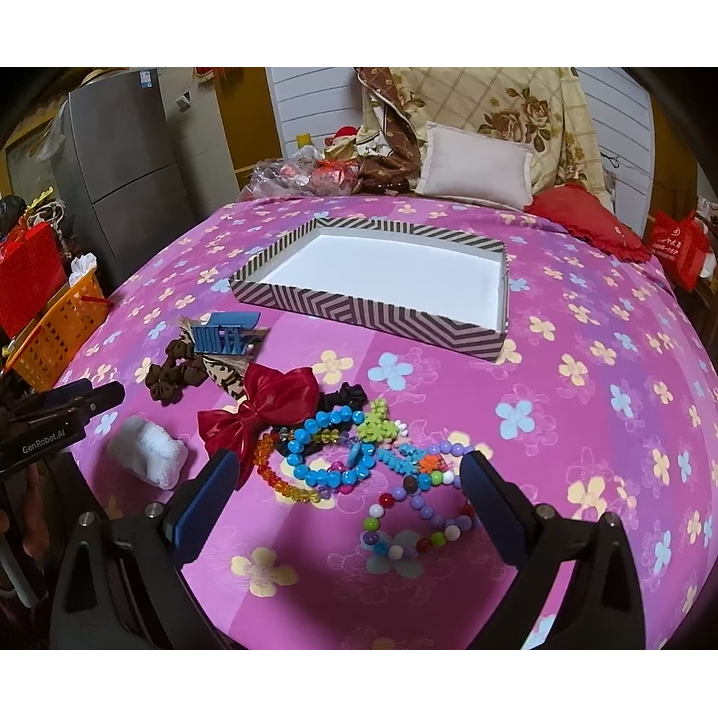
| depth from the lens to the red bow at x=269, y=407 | 20.5 centimetres |
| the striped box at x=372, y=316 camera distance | 25.8 centimetres |
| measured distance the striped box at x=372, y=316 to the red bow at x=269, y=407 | 12.9 centimetres |
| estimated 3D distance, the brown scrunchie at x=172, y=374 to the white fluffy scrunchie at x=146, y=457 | 9.8 centimetres |
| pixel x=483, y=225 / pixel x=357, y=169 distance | 62.8 centimetres |
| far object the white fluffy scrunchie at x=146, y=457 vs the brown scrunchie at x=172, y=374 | the brown scrunchie |
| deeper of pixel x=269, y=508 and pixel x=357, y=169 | pixel x=357, y=169 |
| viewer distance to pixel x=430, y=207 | 53.1 centimetres |
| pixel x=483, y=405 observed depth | 20.2 centimetres |
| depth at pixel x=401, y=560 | 13.8 centimetres |
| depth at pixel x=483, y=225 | 43.6 centimetres |
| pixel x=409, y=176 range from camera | 75.3 centimetres |
